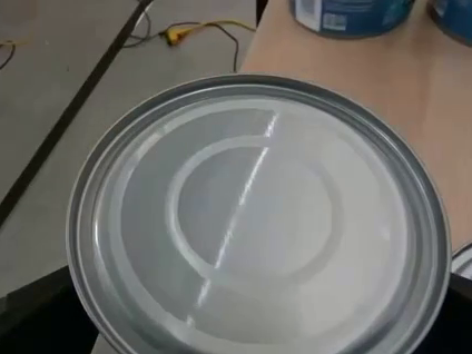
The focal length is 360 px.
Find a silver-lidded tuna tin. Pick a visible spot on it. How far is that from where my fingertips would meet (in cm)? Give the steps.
Where the fingertips would meet: at (248, 267), depth: about 11.0 cm
Silver-lidded tuna tin: at (259, 249), depth: about 7.9 cm
Ahead = object depth - fingertip depth = 7.9 - 11.0 = -3.1 cm
Right of the fingertips: about 0.0 cm
Down from the fingertips: about -0.9 cm
Total distance = sqrt(ahead^2 + right^2 + down^2) = sqrt((-3.1)^2 + 0.0^2 + (-0.9)^2) = 3.2 cm
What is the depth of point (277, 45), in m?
0.228
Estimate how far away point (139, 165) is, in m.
0.088
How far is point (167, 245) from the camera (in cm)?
7.9
